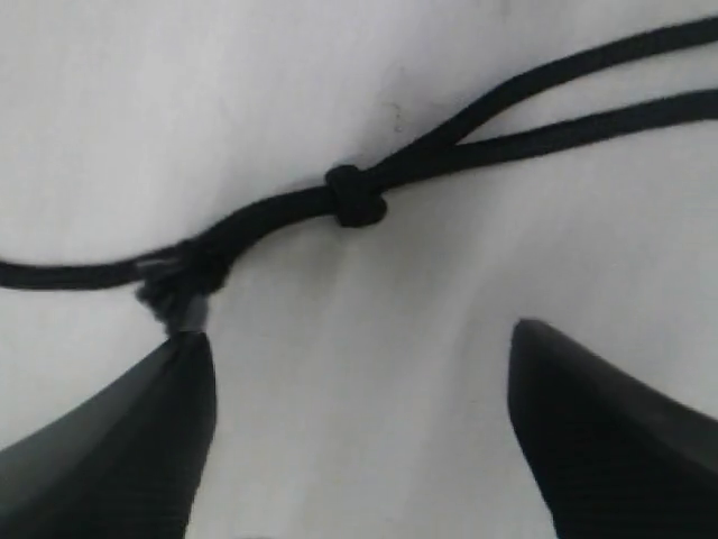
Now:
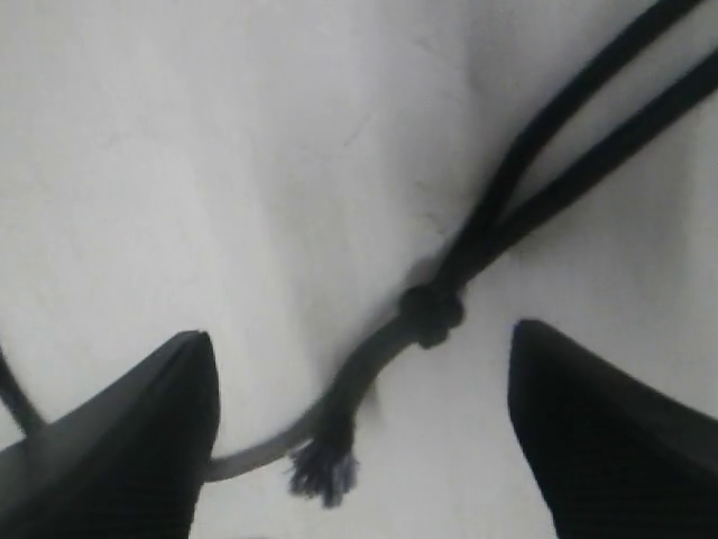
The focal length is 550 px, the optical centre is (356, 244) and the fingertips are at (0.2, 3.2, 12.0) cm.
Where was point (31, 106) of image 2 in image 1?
out of view
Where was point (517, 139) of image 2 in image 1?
[512, 80]
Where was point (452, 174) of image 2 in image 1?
[440, 83]
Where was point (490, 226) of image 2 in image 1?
[448, 145]
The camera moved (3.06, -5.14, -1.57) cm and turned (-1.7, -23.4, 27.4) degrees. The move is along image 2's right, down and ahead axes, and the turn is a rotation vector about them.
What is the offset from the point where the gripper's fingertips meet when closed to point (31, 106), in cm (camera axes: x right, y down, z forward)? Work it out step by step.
Same point in image 1: out of view, so can't triangulate
Estimated depth ≈ 17.8 cm
Right of the camera = (x - centre x) * depth / focal length = (31 - 356) * 17.8 / 550 = -10.5 cm
Down from the camera = (y - centre y) * depth / focal length = (106 - 244) * 17.8 / 550 = -4.5 cm
From the fingertips = (right, down, depth) - fingertips = (-10.5, -4.5, 17.8) - (0.2, 3.2, 12.0) = (-10.7, -7.7, 5.8) cm
Between the fingers? no
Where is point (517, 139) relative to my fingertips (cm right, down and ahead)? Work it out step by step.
Same point in image 1: (512, 80)
Lens distortion: small
With the camera's turn undone = (512, 80) rotated by (1.7, 23.4, -27.4) degrees = (668, -96)
Parallax in y = -96 - 139 = -235 px
Pixels from centre = -96 - 244 = -340 px
Depth = (focal length * move down - pixels from centre * move ahead) / parallax = (550 * (-5.14) - (-340) * (-1.57)) / (-235) = (-2827 - 533.8) / (-235) = -3360.8 / (-235) = 14.3 cm
Right of the camera = (x - centre x) * depth / focal length = (517 - 356) * 14.3 / 550 = 4.2 cm
Down from the camera = (y - centre y) * depth / focal length = (139 - 244) * 14.3 / 550 = -2.7 cm
From the fingertips = (right, down, depth) - fingertips = (4.2, -2.7, 14.3) - (0.2, 3.2, 12.0) = (4.0, -5.9, 2.3) cm
Between the fingers? no
